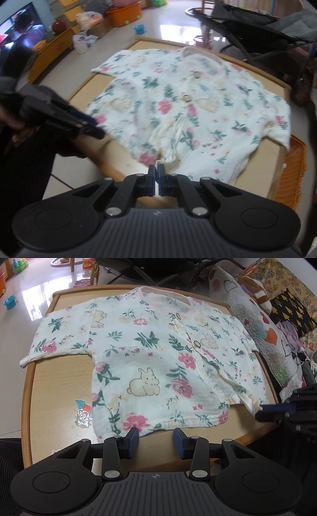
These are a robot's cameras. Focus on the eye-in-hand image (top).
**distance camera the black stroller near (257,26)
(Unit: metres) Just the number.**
0.411

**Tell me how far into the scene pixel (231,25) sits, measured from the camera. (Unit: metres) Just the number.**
0.485

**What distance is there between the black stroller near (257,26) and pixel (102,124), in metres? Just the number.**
0.744

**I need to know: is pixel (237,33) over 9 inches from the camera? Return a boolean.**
true

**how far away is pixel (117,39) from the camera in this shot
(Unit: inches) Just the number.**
57.7

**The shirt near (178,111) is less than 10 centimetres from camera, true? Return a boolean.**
false

